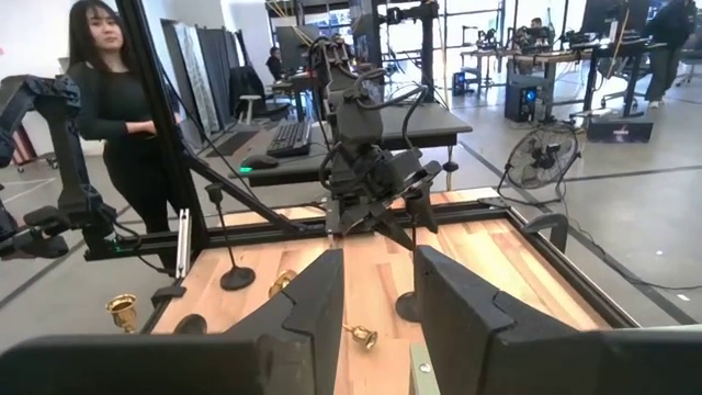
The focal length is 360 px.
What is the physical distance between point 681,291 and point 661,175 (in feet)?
5.160

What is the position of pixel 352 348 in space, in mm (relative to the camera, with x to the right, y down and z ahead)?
(7, 217, 518)

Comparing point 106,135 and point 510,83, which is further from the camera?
point 510,83

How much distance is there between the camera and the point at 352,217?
19.82 inches

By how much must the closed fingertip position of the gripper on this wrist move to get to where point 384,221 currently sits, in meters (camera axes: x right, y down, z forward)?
(0.042, 0.013, 0.403)

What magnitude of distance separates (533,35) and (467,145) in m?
1.871

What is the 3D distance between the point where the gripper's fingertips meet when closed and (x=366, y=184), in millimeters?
413

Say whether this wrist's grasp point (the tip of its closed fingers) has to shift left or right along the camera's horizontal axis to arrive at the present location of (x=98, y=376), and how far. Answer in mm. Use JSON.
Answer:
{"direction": "left", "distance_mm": 36}

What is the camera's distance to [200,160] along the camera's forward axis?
2.470ft

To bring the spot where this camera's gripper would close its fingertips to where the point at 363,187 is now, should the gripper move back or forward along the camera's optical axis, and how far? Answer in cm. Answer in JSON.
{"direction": "forward", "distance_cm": 41.8}

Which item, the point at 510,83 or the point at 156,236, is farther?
the point at 510,83

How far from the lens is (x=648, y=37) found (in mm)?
3553

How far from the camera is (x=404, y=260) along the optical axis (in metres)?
0.702

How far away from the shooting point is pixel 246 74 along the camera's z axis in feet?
12.546

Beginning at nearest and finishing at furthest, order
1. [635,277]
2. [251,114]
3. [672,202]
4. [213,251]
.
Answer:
1. [213,251]
2. [635,277]
3. [672,202]
4. [251,114]

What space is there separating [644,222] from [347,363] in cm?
254.9

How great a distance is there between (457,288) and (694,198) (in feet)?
10.943

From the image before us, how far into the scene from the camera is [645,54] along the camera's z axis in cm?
377.4

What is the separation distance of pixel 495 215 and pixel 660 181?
279.1 cm

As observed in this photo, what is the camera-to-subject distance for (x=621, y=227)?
2.199 meters

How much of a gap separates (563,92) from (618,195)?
88.42 inches

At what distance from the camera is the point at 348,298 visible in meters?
0.617

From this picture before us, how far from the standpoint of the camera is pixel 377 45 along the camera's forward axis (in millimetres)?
1020

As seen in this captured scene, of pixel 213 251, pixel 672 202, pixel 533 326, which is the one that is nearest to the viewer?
pixel 533 326

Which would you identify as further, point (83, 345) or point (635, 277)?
point (635, 277)

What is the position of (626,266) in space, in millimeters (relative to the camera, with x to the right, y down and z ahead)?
(1481, 354, 1866)

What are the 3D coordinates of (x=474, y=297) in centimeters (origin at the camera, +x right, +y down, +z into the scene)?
(2.6, 2.0, 7.2)
